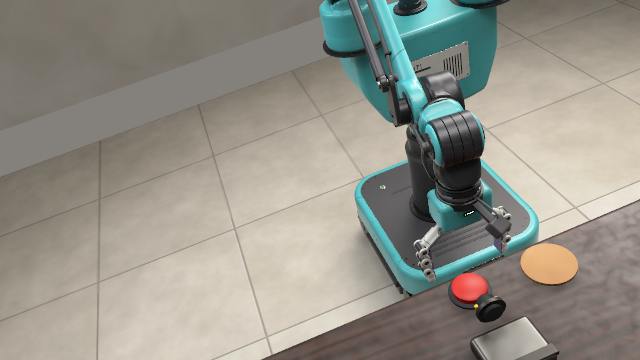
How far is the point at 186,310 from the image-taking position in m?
2.058

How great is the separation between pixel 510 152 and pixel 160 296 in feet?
5.052

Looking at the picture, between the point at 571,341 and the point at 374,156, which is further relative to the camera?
the point at 374,156

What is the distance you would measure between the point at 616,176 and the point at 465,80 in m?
0.983

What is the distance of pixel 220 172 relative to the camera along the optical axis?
2.695m

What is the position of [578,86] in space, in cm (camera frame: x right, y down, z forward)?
(120.2, -43.5, 256.8)

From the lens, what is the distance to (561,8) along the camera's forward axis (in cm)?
317.7

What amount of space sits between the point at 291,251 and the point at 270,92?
1.308 meters

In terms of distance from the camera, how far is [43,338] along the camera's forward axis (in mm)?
2115

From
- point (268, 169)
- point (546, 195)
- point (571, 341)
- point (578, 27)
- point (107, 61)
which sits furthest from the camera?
point (107, 61)

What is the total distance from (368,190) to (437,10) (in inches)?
29.40

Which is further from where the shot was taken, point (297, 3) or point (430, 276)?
point (297, 3)

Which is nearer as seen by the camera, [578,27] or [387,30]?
[387,30]

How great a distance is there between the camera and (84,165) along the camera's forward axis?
3044 mm

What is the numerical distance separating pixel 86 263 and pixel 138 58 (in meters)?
1.721

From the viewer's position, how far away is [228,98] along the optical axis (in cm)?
326.0

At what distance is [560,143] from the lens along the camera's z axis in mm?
2295

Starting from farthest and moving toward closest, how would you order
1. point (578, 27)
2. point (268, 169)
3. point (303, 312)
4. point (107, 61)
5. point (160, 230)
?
point (107, 61)
point (578, 27)
point (268, 169)
point (160, 230)
point (303, 312)

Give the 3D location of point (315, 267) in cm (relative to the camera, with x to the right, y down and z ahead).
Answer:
(-1.7, 32.9, 207.6)

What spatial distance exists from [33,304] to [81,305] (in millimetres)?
238

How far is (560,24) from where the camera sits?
304.1 cm

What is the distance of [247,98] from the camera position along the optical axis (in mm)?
3207

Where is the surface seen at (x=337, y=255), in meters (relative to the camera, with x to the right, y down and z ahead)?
(0.066, 0.287, 2.097)
